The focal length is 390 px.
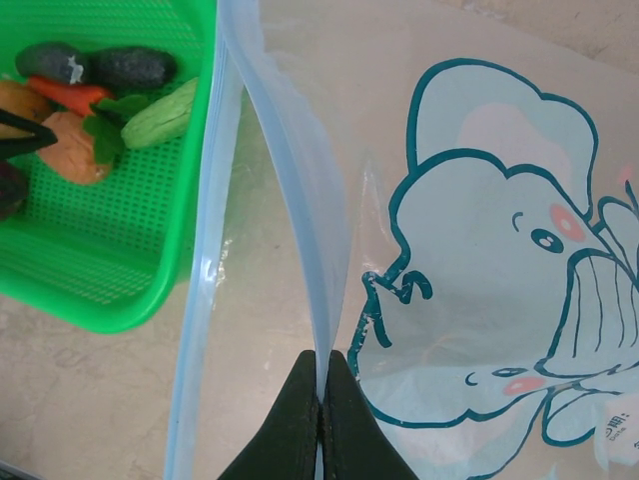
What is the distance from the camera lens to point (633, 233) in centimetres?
24.7

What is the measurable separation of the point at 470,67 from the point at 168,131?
256mm

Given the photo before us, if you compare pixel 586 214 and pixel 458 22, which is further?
pixel 458 22

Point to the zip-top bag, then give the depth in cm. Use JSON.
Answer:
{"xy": [369, 131], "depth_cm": 31.3}

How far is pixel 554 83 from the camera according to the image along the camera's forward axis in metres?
0.27

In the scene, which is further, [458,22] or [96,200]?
[96,200]

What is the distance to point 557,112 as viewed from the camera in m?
0.27

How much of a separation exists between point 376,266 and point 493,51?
0.588 ft

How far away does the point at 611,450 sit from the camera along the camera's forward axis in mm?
248

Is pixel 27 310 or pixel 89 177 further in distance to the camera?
pixel 27 310

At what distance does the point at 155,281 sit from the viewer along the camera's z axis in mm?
268

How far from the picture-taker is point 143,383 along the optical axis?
0.39 meters

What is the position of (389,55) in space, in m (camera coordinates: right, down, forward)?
(0.058, -0.145, 0.312)

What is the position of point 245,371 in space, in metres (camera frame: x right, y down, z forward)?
(-0.064, 0.118, 0.348)

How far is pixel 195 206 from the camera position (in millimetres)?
275

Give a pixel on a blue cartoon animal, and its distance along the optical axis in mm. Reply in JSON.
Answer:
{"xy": [509, 230], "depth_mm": 272}

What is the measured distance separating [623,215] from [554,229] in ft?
0.13

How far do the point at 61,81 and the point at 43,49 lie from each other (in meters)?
0.04

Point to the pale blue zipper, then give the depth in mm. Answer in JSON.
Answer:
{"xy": [202, 290], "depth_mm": 365}

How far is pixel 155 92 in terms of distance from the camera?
1.260 feet
